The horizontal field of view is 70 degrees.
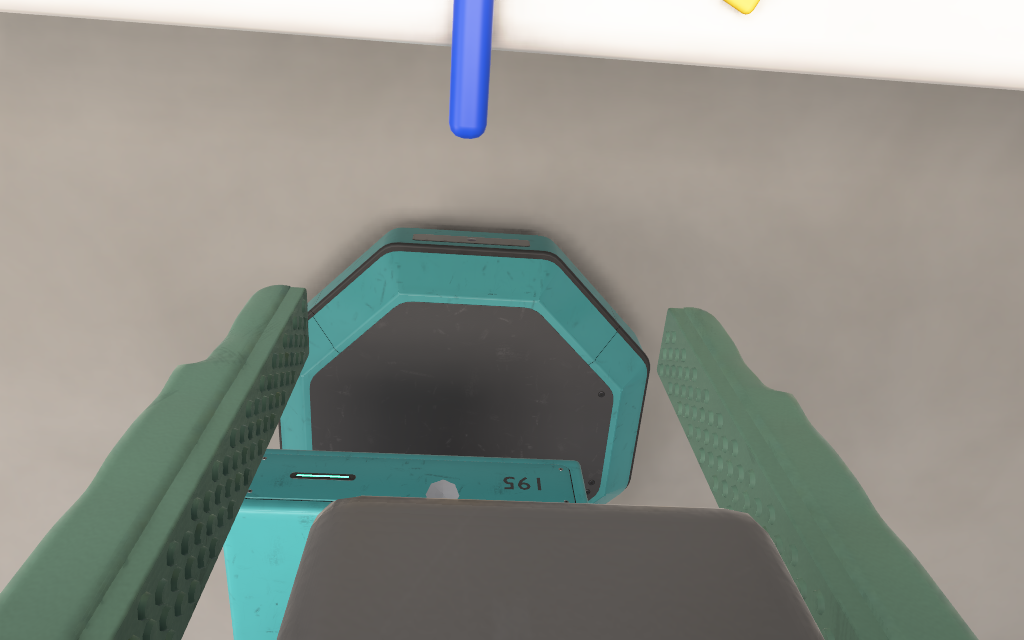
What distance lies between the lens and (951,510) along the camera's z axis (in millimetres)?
1196

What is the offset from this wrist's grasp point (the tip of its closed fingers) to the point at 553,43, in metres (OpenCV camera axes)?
(0.016, -0.075, 0.023)

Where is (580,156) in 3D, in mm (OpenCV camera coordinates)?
(86, -206, 925)

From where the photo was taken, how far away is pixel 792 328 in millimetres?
1042

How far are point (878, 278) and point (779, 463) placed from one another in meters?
1.017

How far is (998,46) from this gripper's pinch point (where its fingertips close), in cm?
15.6

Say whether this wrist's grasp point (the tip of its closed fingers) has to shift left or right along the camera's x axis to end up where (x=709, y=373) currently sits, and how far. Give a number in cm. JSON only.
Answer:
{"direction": "right", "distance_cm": 4.3}

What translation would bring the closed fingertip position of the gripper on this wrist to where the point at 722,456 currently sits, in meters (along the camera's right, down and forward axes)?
(0.042, 0.022, -0.040)

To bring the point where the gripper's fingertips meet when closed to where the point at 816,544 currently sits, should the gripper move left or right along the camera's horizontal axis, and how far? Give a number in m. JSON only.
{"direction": "right", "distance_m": 0.046}

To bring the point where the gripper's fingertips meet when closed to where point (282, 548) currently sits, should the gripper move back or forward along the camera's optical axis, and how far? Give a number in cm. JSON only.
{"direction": "forward", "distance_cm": 38.9}

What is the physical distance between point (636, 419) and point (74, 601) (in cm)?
89.4

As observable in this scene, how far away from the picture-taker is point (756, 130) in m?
0.921

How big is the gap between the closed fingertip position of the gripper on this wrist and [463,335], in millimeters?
679

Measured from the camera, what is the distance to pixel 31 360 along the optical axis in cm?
101.1

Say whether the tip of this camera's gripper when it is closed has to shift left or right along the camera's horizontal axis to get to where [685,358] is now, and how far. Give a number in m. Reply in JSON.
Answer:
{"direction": "right", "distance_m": 0.042}

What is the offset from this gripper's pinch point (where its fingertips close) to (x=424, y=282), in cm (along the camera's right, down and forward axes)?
(-9.3, -4.5, 66.1)

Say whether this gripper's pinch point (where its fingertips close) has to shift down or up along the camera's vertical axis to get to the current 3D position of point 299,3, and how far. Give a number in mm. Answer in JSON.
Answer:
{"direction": "up", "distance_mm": 81}

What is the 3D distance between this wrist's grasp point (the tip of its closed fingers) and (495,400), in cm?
72.2

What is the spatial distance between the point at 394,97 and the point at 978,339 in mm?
886

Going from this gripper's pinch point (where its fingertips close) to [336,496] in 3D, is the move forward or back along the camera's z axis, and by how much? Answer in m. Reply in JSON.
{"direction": "forward", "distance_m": 0.390}
